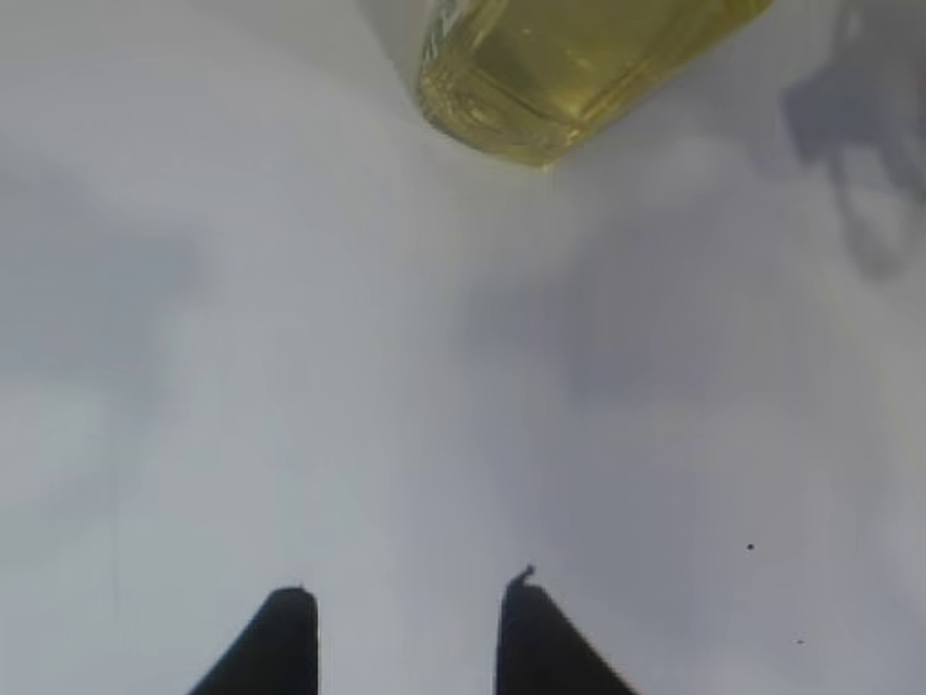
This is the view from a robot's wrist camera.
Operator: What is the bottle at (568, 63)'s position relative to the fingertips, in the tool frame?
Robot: 4.6 centimeters to the right, 7.2 centimeters up and 17.3 centimeters forward to reach the bottle at (568, 63).
